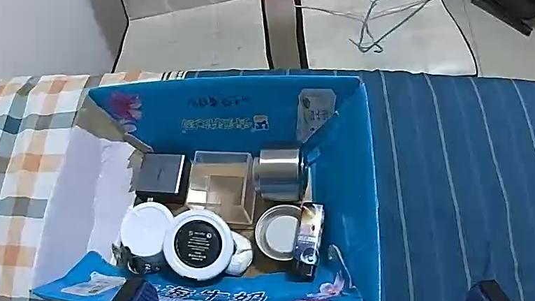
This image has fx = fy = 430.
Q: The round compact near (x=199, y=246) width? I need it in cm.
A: 7.2 centimetres.
